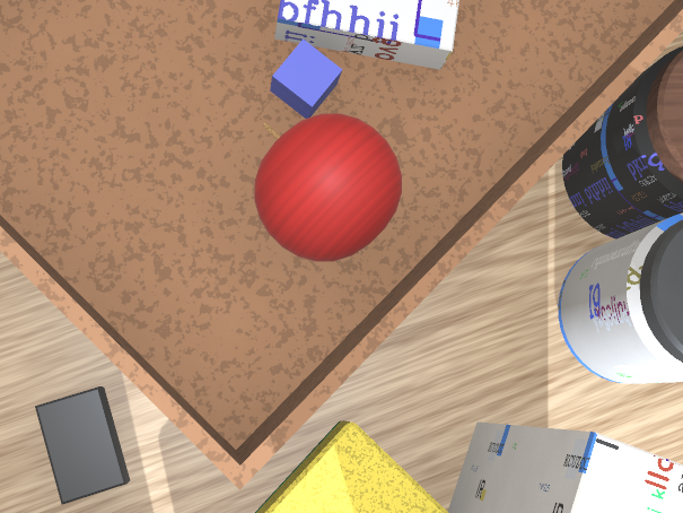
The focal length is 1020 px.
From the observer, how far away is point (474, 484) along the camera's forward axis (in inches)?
18.62

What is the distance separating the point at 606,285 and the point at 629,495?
129 mm

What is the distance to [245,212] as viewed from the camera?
51.0 cm

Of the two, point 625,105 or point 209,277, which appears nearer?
point 625,105

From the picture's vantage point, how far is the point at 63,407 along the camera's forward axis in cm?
47.0

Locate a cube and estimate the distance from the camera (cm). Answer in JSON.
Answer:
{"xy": [305, 79], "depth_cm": 49.7}

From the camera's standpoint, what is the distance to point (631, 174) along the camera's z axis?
451 mm

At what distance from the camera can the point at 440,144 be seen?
52.6 cm

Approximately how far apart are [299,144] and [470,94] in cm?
12.2

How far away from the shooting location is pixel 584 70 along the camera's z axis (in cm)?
54.1

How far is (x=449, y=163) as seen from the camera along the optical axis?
52.5 centimetres

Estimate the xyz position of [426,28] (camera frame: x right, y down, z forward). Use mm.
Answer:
(42, -113, 502)

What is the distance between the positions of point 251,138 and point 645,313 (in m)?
0.213

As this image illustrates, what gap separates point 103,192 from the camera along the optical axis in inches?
19.80

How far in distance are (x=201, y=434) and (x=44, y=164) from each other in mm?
190

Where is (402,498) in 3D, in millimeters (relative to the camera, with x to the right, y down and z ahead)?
(28, 110, 464)
